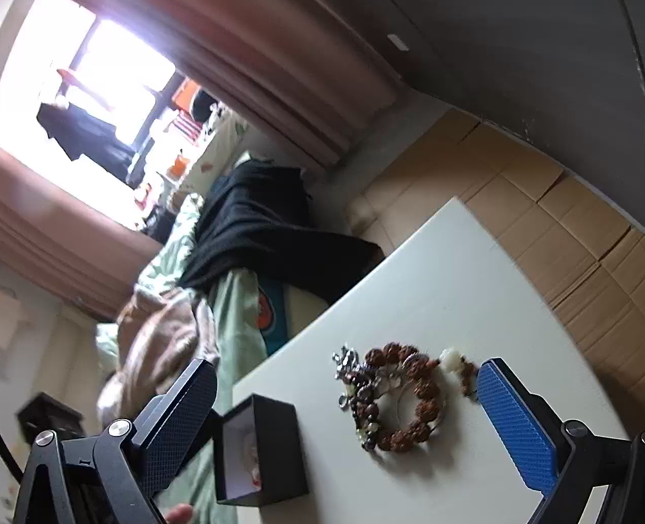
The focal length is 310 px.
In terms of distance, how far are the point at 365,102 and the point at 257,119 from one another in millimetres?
542

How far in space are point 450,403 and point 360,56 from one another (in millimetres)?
1506

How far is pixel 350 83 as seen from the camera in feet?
4.41

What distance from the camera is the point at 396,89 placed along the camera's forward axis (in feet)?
4.57

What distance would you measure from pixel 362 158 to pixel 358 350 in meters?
1.32

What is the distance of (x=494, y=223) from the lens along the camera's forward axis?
73.8 centimetres

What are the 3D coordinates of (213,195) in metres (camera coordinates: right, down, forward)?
(-0.472, -0.288, 1.277)

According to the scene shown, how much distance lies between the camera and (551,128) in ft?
1.78

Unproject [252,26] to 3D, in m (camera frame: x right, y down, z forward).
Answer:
(-0.339, -1.067, 1.095)

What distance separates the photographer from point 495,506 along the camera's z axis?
0.436 ft

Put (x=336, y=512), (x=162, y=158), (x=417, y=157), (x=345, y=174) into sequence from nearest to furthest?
(x=336, y=512)
(x=417, y=157)
(x=345, y=174)
(x=162, y=158)

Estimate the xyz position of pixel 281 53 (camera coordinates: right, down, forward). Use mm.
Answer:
(-207, -961, 1199)

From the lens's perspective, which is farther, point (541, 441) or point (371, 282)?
point (371, 282)

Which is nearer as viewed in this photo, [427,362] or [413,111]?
[427,362]

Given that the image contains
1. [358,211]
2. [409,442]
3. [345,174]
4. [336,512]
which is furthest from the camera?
[345,174]

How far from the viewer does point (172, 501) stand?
0.45m

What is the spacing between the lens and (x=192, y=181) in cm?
163.8

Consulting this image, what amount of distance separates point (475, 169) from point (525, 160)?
0.579 ft

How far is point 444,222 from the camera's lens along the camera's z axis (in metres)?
0.29

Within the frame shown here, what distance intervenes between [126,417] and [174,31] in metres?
1.51

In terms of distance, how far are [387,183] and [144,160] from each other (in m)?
1.44

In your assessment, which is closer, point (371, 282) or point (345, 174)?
point (371, 282)

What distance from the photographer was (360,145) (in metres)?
1.56
